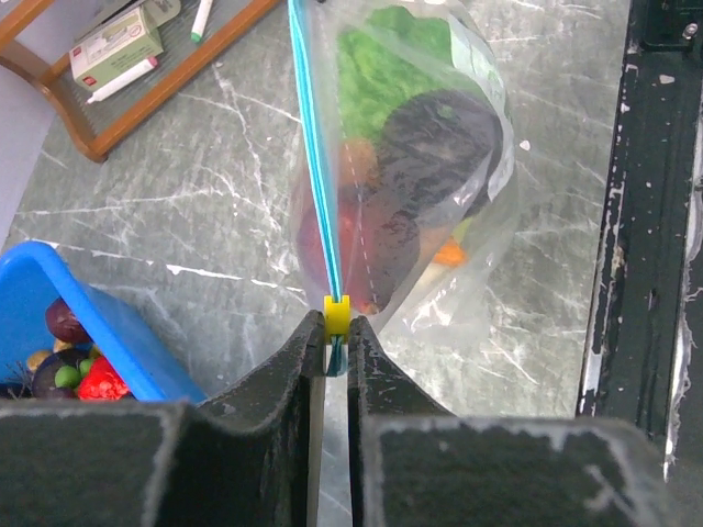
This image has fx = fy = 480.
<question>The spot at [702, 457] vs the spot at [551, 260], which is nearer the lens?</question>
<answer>spot at [702, 457]</answer>
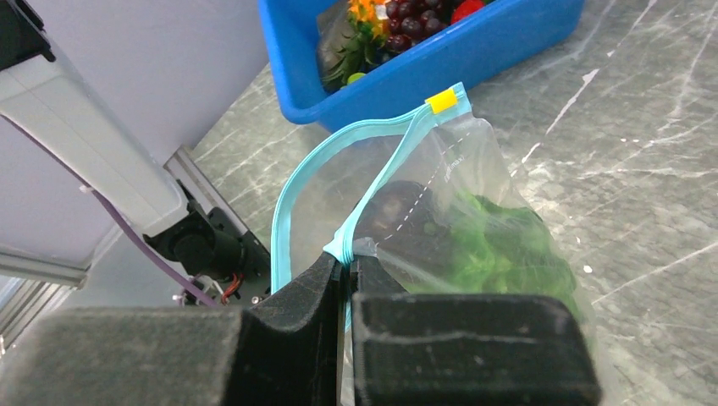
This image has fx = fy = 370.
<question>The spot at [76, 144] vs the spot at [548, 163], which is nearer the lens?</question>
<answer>spot at [76, 144]</answer>
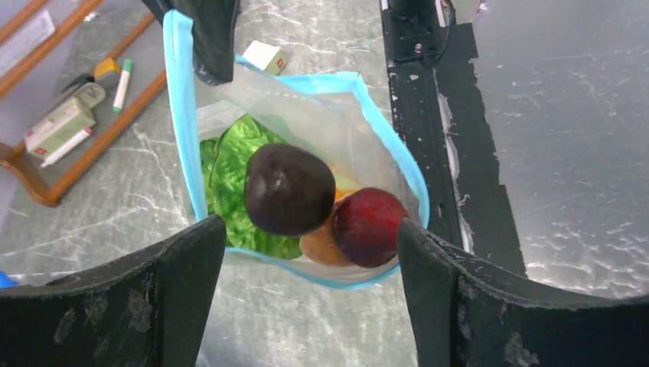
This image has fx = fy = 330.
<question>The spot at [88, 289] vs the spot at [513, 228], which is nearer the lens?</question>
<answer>spot at [88, 289]</answer>
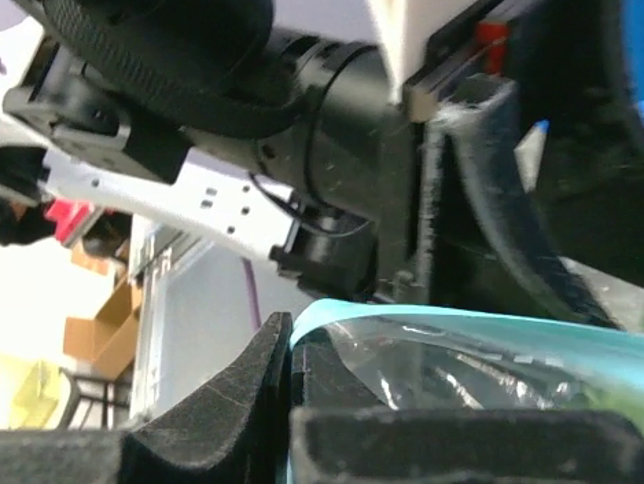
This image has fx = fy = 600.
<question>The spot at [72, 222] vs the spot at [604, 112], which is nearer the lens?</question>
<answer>spot at [604, 112]</answer>
